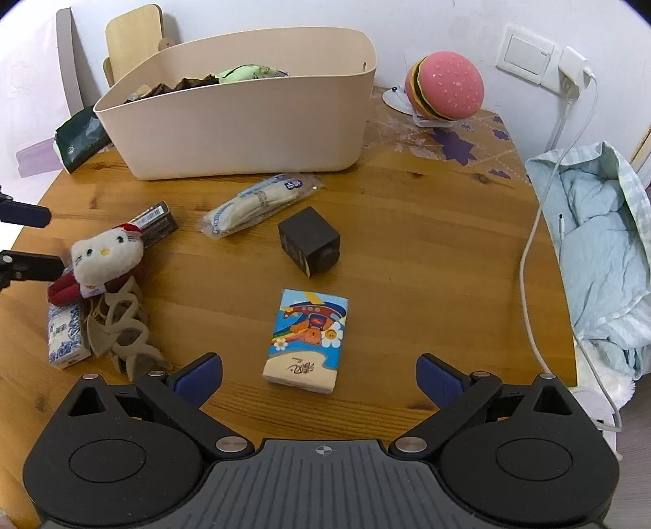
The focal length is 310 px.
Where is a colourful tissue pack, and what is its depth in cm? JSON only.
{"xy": [310, 339], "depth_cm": 19.4}
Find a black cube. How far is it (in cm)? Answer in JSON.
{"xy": [309, 243], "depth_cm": 21.7}
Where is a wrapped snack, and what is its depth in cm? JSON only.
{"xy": [260, 203], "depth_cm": 25.2}
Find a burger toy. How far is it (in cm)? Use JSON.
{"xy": [445, 92], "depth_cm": 26.5}
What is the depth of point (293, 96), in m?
0.204
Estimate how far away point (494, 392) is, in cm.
7.5
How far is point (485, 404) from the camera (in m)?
0.070
